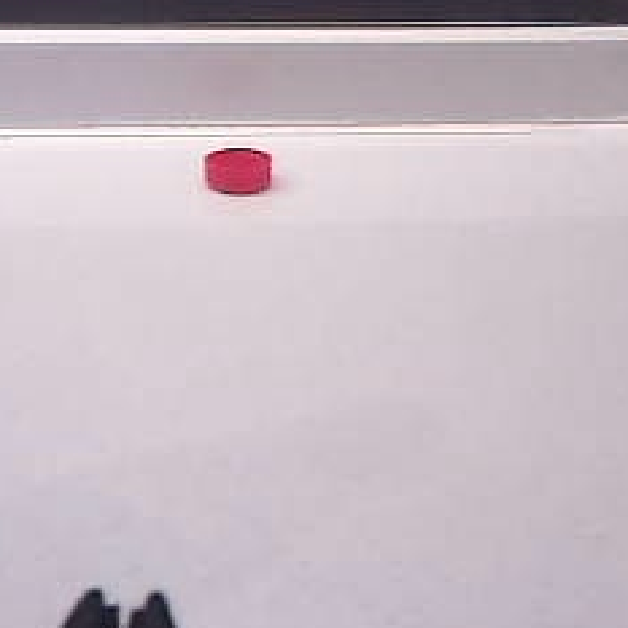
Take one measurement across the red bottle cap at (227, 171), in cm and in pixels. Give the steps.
True span: about 3.4 cm
Edge pixels: (203, 171), (273, 171)
Span in the image = 273 - 203 = 70 px
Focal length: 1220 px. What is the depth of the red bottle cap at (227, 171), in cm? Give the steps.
Depth = focal length * true span / span in the image = 1220 * 3.4 / 70 = 59.3 cm
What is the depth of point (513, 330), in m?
0.453
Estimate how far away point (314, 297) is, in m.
0.475
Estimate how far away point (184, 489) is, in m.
0.355
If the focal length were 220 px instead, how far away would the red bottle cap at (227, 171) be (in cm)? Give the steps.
Depth = focal length * true span / span in the image = 220 * 3.4 / 70 = 10.7 cm
